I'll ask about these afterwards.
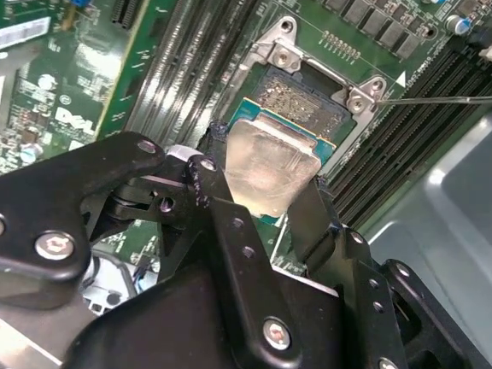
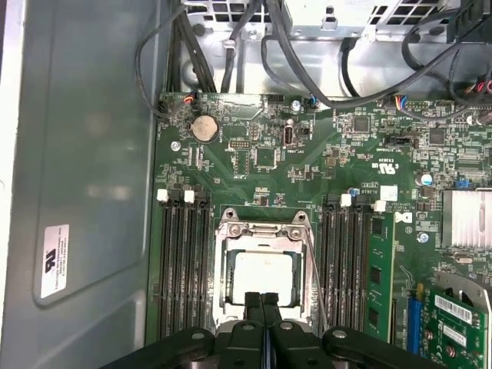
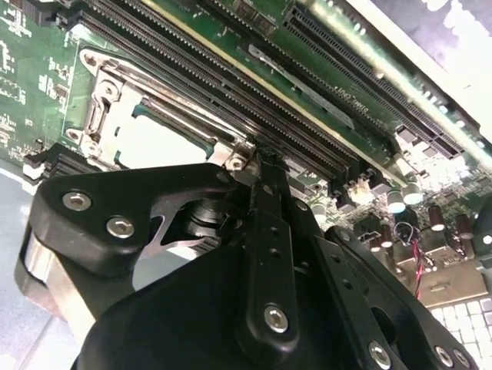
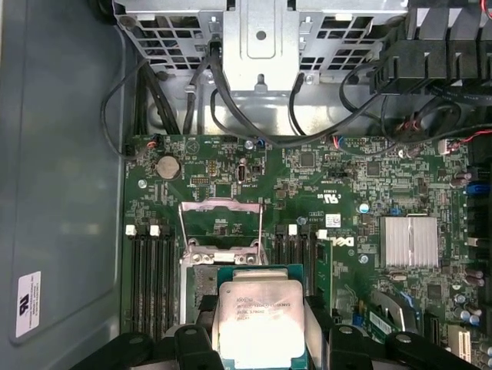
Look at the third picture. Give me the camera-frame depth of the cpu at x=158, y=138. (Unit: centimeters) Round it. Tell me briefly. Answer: Somewhere near 15 cm.
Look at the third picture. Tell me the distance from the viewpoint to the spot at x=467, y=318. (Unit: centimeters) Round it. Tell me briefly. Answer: Roughly 15 cm from the viewpoint.
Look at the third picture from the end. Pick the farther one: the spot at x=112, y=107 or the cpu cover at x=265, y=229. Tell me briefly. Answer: The cpu cover at x=265, y=229 is farther.
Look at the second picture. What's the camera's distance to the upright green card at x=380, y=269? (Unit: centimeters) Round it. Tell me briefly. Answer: 21 cm.
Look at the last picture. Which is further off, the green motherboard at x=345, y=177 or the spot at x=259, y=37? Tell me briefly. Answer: the green motherboard at x=345, y=177
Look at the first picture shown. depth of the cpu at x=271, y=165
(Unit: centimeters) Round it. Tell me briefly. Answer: Roughly 15 cm from the viewpoint.
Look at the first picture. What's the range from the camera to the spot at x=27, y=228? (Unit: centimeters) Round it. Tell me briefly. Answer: About 6 cm.
